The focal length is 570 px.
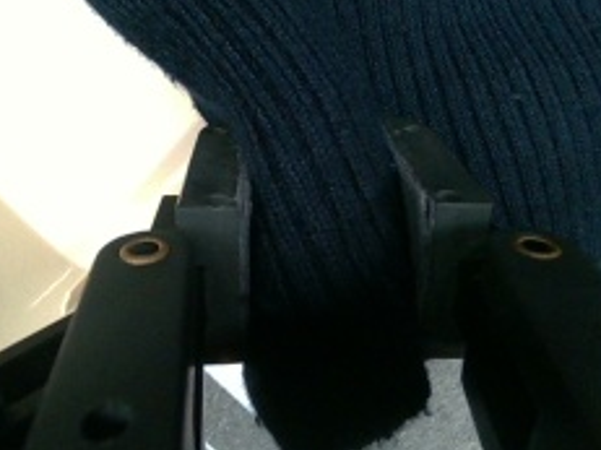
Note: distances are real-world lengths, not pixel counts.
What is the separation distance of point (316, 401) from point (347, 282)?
2.1 cm

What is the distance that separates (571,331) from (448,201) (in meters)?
0.026

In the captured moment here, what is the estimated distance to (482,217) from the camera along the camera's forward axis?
85 millimetres

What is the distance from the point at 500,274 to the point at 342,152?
37 millimetres

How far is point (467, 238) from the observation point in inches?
3.38

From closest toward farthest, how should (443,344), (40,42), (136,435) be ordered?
(136,435) < (443,344) < (40,42)

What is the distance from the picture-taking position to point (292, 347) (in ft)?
0.332

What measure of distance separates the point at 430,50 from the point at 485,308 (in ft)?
0.287

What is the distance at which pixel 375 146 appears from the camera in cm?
10.2

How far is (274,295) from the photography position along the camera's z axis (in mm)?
100

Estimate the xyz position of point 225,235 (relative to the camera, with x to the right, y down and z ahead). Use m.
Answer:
(-0.011, 0.001, 0.083)

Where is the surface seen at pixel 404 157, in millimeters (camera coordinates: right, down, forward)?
(18, -12, 97)

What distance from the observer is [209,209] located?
82 mm

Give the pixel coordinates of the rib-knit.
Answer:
(511, 55)

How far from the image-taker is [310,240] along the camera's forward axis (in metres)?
0.098

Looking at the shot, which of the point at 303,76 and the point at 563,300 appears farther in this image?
the point at 303,76

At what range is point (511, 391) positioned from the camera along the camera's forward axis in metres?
0.071

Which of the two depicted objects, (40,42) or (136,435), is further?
(40,42)
